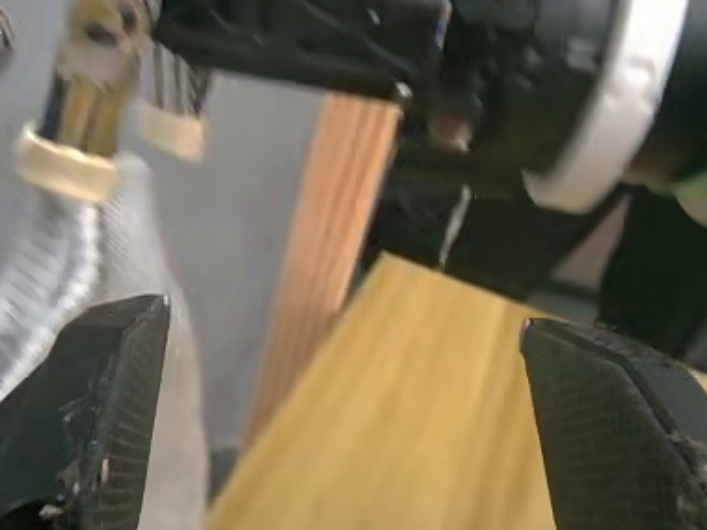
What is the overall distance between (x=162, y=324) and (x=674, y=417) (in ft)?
0.200

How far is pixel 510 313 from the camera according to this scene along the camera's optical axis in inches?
20.80

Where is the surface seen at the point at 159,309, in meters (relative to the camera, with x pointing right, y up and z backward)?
(-0.026, -0.006, -0.094)

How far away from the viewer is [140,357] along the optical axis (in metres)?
0.082

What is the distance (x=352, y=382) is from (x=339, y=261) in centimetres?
9.6

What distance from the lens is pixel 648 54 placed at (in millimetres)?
133

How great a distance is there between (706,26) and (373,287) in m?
0.387

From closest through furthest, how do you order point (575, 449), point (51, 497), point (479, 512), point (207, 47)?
point (51, 497) < point (575, 449) < point (207, 47) < point (479, 512)

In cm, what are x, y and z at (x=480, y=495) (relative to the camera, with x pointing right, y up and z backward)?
(6.2, -11.5, -36.5)

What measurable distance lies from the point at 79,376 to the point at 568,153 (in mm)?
106

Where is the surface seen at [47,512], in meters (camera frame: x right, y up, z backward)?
(-0.025, -0.020, -0.058)

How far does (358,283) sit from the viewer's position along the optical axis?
1.700 ft

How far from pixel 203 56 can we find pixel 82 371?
0.255 ft

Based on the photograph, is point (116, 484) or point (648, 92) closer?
point (116, 484)

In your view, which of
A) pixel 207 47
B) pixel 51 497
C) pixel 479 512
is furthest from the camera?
pixel 479 512

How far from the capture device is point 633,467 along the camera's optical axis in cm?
7.4

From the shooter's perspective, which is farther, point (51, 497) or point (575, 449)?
point (575, 449)

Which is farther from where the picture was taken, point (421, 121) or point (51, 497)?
point (421, 121)

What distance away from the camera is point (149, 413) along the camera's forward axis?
88mm

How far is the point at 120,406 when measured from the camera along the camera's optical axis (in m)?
0.072

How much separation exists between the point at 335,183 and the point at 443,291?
130 mm

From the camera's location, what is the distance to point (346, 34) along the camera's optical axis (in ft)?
0.431

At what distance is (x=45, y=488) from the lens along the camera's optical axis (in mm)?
58
